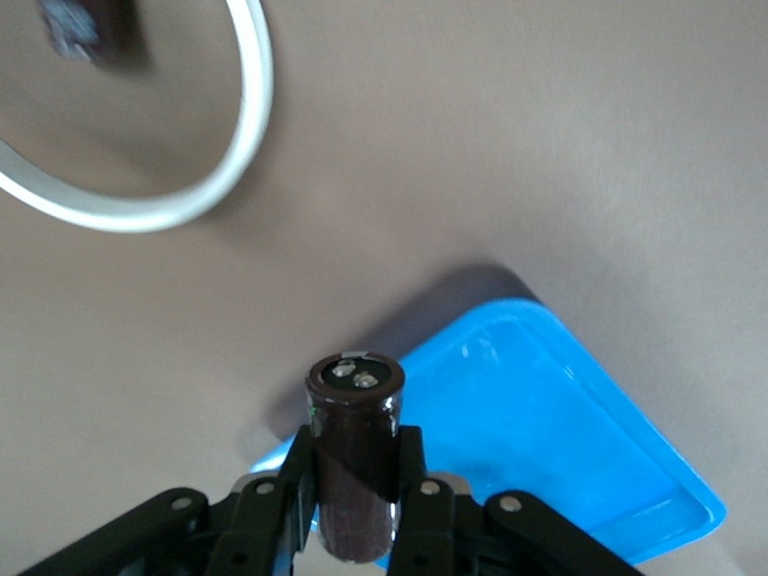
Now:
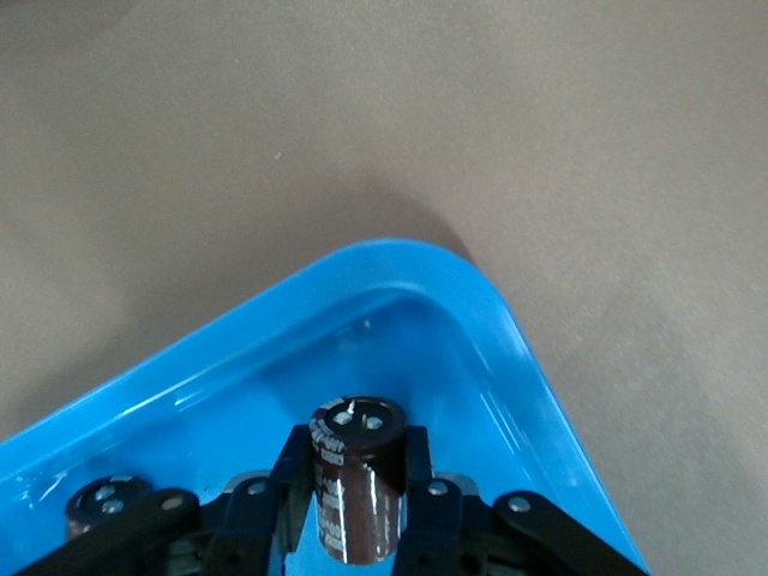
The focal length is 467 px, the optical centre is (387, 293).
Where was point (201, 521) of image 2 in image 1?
on the gripper
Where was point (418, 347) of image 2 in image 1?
[501, 329]
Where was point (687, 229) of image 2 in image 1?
[624, 246]
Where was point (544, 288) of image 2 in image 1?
[559, 287]
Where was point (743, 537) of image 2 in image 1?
[663, 364]
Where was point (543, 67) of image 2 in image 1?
[546, 191]
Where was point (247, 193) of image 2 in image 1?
[394, 279]
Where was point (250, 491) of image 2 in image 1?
on the gripper
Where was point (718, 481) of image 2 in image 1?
[650, 346]
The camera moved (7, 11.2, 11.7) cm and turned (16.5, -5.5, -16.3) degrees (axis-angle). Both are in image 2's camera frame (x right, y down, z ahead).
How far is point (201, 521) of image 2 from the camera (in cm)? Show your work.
Same point in image 1: it moves with the camera, so can't triangulate
Estimated depth ≈ 11.1 cm
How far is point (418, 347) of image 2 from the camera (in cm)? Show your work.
Same point in image 1: (501, 329)
Lens distortion: small
Without the rotation = (501, 329) rotated by (-16.5, 5.5, 16.3) degrees = (524, 515)
Shift in y = 515 − 347 = 168 px
Pixels from centre = 515 − 293 = 222 px
Depth = (focal length × move down − pixels from centre × move ahead) / shift = (467 × 11.2 − 222 × 11.7) / 168 = (5230.4 − 2597.4) / 168 = 2633 / 168 = 15.7 cm
